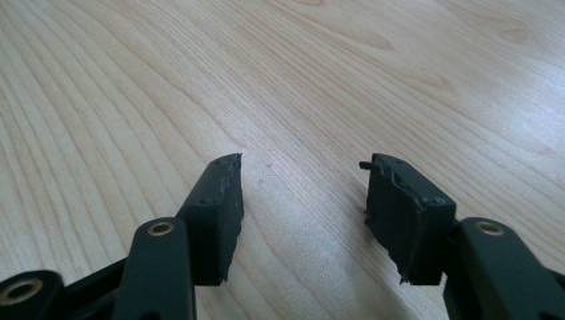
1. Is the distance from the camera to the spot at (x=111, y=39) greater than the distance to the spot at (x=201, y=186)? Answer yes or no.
yes
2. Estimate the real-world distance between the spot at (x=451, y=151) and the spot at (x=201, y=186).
about 10.4 cm
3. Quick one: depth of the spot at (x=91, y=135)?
about 12.6 cm
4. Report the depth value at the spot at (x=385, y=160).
about 8.4 cm
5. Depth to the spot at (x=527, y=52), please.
about 14.9 cm
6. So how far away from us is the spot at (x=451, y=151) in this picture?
about 12.1 cm
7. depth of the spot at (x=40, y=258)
about 10.2 cm
